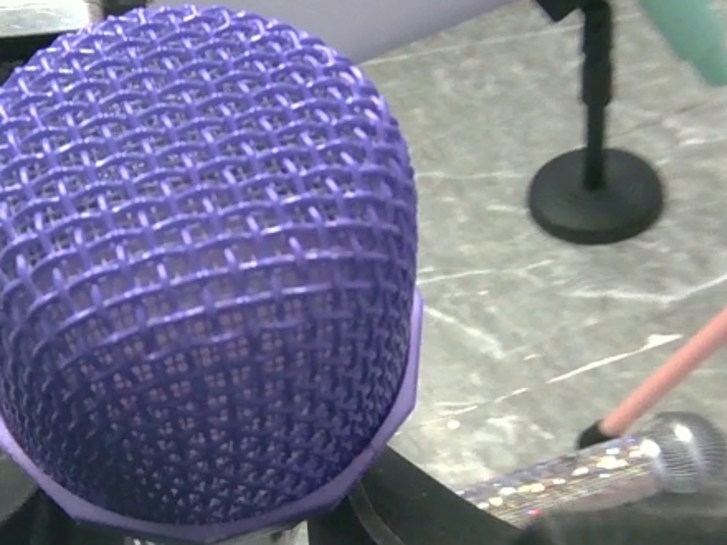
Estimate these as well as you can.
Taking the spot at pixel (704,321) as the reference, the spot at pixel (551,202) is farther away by 9.3 cm.
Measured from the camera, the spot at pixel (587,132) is 61.6 cm away.
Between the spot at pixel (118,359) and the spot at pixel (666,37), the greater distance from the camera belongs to the spot at pixel (666,37).
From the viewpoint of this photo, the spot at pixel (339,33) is 91.6 cm away.
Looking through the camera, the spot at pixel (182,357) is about 6.5 cm away.
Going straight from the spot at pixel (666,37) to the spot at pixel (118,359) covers 53.6 cm.
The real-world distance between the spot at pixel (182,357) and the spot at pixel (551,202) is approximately 62.8 cm.
